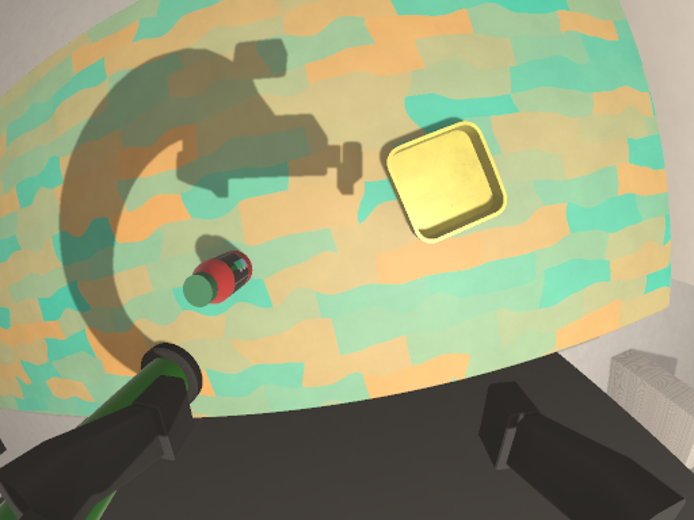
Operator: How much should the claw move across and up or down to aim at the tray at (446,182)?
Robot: Right by 0.106 meters, up by 0.086 meters.
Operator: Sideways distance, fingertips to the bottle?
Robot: Left by 0.118 meters.
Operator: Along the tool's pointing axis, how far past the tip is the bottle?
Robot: About 0.201 meters.
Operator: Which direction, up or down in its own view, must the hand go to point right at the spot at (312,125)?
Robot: Up.
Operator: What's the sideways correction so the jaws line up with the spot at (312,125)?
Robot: Left by 0.040 meters.
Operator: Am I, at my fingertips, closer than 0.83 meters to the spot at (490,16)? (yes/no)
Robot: Yes.
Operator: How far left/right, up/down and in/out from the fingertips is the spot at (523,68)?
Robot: Right by 0.210 meters, up by 0.234 meters, forward by 0.284 meters.
